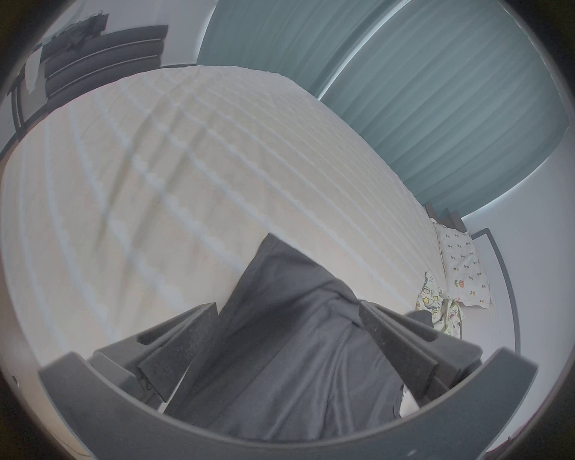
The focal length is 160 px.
### Quick one: depth of the point at <285, 326>? (Unit: inches) Round it. Digits only.
7

### Quick one: depth of the point at <340, 292>? (Unit: inches) Round it. Digits only.
9

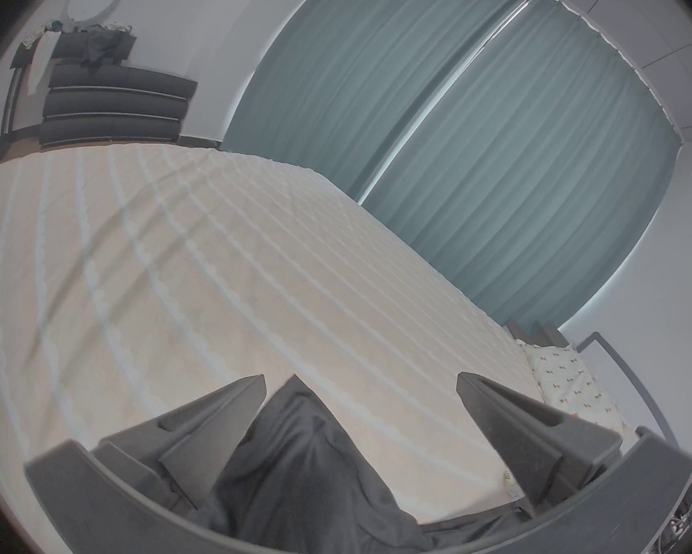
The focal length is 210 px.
### Quick one: depth of the point at <322, 160>? (Unit: inches) Round it. Digits only.
57

### Quick one: depth of the point at <329, 440>? (Unit: inches) Round it. Digits only.
7

